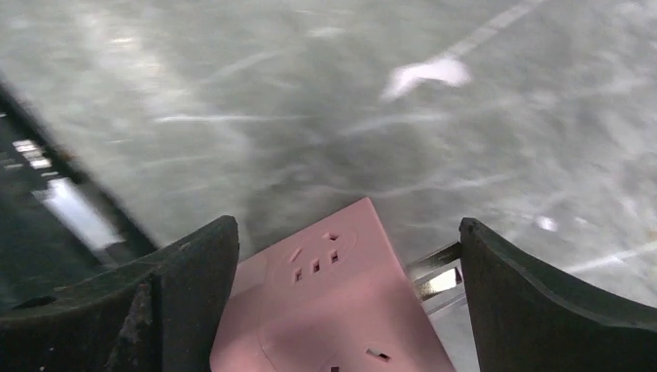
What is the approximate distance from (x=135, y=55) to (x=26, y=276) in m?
0.09

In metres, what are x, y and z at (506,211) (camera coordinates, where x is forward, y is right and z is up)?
(0.172, 0.075, -0.011)

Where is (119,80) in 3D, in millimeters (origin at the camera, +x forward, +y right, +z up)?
(149, -71, 36)

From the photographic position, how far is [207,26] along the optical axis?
0.14 m

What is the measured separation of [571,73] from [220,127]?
135mm

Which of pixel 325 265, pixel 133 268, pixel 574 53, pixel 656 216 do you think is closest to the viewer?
pixel 133 268

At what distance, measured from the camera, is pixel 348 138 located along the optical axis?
6.26 inches

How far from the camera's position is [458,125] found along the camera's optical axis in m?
0.16

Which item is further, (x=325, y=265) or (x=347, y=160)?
(x=347, y=160)

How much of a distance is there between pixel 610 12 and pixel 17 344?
0.629 ft

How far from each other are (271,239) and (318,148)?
41mm

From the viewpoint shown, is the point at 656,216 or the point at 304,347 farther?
the point at 656,216

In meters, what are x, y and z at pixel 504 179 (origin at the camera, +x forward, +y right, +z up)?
(0.167, 0.072, 0.003)

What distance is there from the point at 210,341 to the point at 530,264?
8.9 centimetres

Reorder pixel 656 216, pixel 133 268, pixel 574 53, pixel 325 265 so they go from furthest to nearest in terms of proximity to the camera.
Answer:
pixel 656 216 > pixel 574 53 > pixel 325 265 > pixel 133 268

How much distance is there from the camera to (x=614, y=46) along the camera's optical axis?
0.15 m

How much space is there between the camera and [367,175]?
0.16 metres

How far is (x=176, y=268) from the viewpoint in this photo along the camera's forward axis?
3.99 inches

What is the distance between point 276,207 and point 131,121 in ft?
0.20

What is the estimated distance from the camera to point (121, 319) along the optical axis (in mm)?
80

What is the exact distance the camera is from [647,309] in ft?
0.23

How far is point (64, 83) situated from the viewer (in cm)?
14.9

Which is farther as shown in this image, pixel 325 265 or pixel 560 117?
pixel 560 117
